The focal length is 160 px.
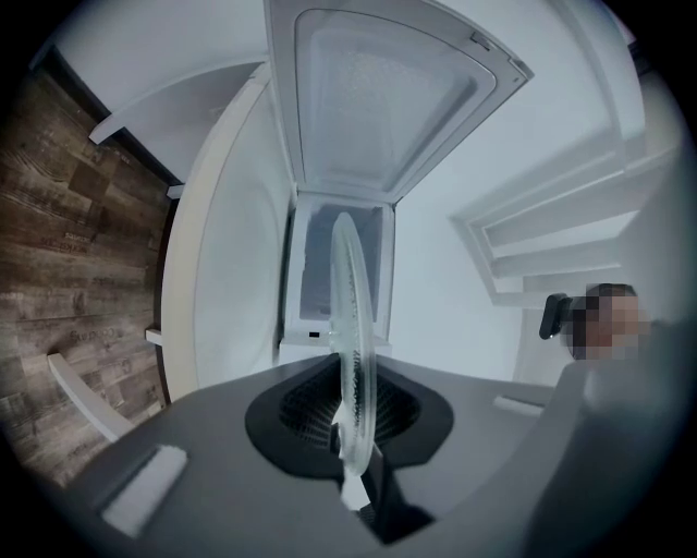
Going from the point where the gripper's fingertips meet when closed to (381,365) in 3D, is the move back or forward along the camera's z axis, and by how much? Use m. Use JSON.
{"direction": "back", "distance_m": 0.020}

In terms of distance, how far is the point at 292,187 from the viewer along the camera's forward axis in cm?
33.4

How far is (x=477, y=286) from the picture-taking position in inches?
33.43

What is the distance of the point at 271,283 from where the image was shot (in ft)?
0.967

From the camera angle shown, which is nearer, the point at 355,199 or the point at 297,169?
the point at 297,169

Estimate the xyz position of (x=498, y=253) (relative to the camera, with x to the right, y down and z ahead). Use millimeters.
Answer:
(1042, -155, 877)

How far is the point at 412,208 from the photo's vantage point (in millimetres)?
787

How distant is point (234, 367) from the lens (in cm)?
15.6

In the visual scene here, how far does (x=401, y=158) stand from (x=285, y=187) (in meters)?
0.222

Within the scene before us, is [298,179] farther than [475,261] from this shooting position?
No

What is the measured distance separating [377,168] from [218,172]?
25.8cm

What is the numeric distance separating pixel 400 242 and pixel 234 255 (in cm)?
72.6

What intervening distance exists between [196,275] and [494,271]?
1.341 metres

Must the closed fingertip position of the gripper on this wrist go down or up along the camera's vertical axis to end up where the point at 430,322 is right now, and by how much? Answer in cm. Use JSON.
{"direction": "down", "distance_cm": 18.0}

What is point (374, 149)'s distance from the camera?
8.76 inches

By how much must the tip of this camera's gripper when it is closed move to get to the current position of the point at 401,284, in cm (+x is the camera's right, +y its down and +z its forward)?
(25.3, -1.2, 63.1)

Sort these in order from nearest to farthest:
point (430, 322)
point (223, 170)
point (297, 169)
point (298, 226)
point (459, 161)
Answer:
1. point (223, 170)
2. point (297, 169)
3. point (298, 226)
4. point (459, 161)
5. point (430, 322)

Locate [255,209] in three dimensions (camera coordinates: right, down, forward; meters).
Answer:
(-0.113, -0.083, 0.183)

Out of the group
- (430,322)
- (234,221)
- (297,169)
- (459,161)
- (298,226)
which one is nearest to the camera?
(234,221)

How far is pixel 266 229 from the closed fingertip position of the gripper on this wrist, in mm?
217

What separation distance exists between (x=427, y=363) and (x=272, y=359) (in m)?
0.785

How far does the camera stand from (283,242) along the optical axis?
34.5 cm

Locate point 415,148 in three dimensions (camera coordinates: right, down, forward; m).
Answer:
(0.105, -0.191, 0.199)

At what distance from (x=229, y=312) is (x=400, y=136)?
1.021ft

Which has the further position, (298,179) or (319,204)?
(319,204)

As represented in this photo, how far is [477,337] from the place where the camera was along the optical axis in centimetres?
83.0

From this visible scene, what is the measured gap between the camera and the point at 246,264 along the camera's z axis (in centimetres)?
18.2
